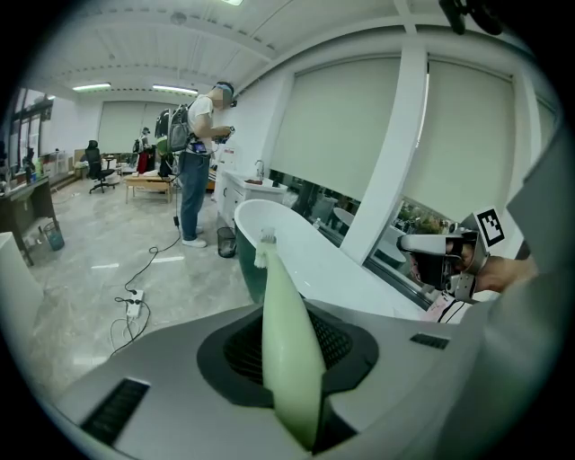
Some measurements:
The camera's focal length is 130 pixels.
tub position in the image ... (300,247)
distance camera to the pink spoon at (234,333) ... Not found
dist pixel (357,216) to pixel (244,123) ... 275 centimeters
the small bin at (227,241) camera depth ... 130 centimeters
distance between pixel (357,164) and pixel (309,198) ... 75 centimeters
